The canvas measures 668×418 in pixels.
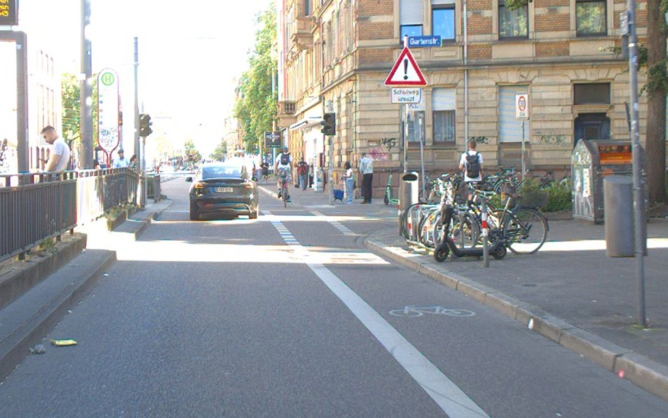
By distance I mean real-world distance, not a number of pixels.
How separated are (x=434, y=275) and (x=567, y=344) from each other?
5.40 meters

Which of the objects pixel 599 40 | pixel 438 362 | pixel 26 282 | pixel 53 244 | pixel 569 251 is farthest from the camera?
pixel 599 40

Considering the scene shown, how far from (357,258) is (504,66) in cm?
2274

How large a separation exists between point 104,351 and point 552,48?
104 ft

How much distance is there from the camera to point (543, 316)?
9.85 metres

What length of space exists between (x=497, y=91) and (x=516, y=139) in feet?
6.17

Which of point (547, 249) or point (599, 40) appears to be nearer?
point (547, 249)

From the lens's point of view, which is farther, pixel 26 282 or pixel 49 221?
pixel 49 221

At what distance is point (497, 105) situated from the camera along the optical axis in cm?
3827

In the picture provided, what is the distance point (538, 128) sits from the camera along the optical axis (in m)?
38.0

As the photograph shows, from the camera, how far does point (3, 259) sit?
33.3 feet

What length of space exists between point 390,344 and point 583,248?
8.38 meters

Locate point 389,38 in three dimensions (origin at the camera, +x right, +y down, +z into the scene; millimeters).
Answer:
(2107, -6218, 38752)

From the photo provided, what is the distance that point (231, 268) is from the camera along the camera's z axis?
49.4ft

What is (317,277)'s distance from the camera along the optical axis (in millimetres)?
13817

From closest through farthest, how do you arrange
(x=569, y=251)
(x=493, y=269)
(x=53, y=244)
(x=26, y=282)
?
(x=26, y=282) < (x=53, y=244) < (x=493, y=269) < (x=569, y=251)

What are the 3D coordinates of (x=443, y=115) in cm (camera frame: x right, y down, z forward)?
(415, -340, 3923)

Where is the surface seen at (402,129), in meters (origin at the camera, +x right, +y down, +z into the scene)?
(2.61, -2.90, 39.03)

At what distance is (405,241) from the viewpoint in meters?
19.1

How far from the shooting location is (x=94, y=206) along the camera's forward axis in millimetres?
18237

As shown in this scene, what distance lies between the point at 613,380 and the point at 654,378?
0.89 ft

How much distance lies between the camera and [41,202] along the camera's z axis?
12.4 m

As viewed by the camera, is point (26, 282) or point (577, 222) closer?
point (26, 282)
